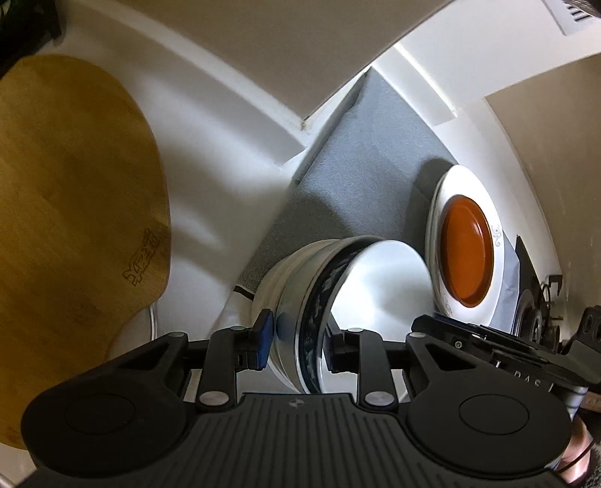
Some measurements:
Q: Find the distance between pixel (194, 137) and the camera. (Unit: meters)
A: Looks like 0.205 m.
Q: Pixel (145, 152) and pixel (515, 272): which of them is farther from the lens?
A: Pixel (515, 272), I'd say.
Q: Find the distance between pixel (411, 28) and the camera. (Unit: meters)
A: I'd say 0.087 m.
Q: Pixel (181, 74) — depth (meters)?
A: About 0.165 m from the camera.
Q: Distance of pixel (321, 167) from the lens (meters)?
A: Its depth is about 0.249 m.
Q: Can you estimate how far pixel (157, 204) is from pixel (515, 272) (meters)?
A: About 0.616 m.
